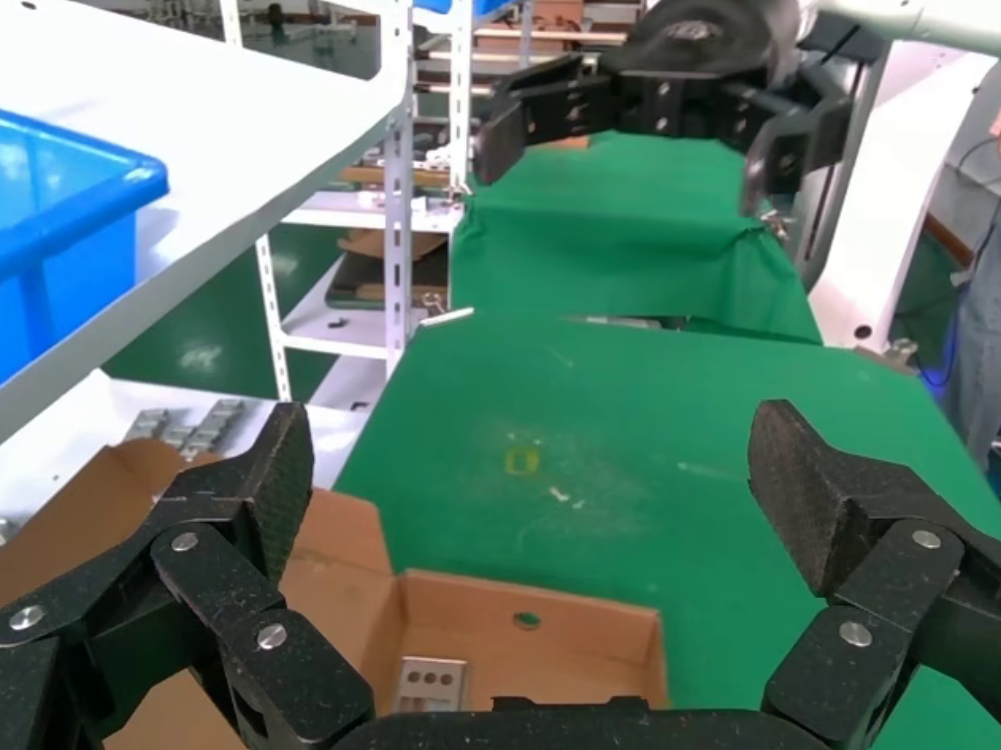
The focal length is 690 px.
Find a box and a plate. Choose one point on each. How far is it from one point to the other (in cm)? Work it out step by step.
Box: at (521, 639), depth ≈ 47.7 cm
Plate: at (427, 684), depth ≈ 44.7 cm
Offset in the image plane ≈ 6.5 cm
Depth offset = 47.7 - 44.7 = 3.0 cm
Straight-line distance = sqrt(offset in the image plane^2 + depth offset^2) = sqrt(6.5^2 + 3.0^2) = 7.2 cm
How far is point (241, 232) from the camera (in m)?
0.41
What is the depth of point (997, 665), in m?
0.10
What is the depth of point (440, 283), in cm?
161.1
